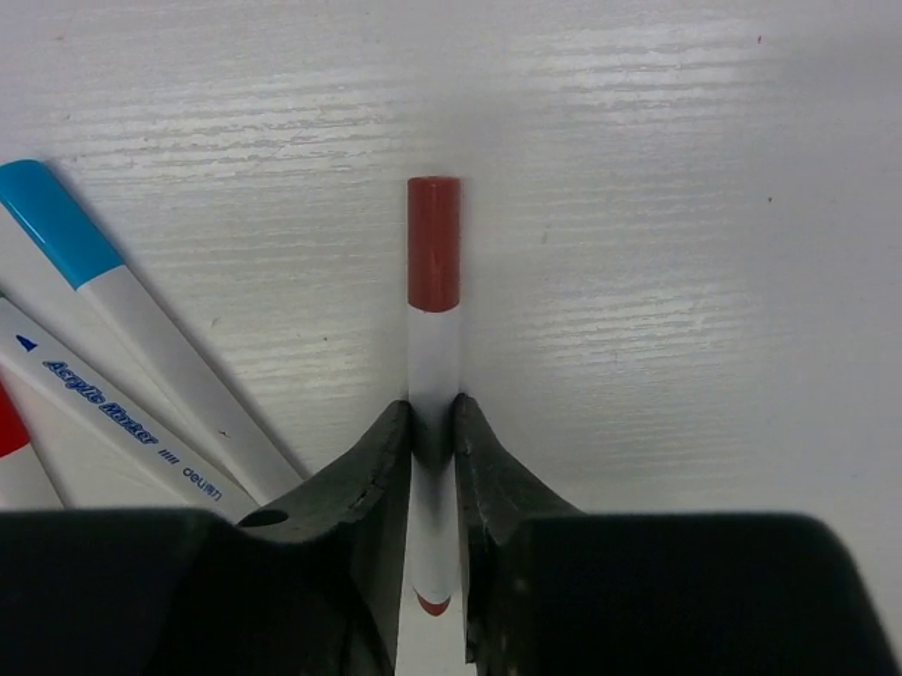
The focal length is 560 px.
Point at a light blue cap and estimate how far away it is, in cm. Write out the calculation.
Pixel: (38, 203)
Edges: (32, 240), (76, 203)
Span in pixels = √((76 − 32)² + (240 − 203)²) = 57 px
Real span ≈ 1.3 cm
Distance = focal length × real span ÷ span in pixels = 560 × 1.3 ÷ 57 = 12.8 cm
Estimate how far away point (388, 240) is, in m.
0.14
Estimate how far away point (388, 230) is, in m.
0.14
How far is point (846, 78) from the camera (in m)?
0.12
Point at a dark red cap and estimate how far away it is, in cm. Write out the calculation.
Pixel: (433, 196)
Edges: (434, 176), (434, 311)
Span in pixels = 311 − 176 = 135 px
Real span ≈ 3.1 cm
Distance = focal length × real span ÷ span in pixels = 560 × 3.1 ÷ 135 = 12.9 cm
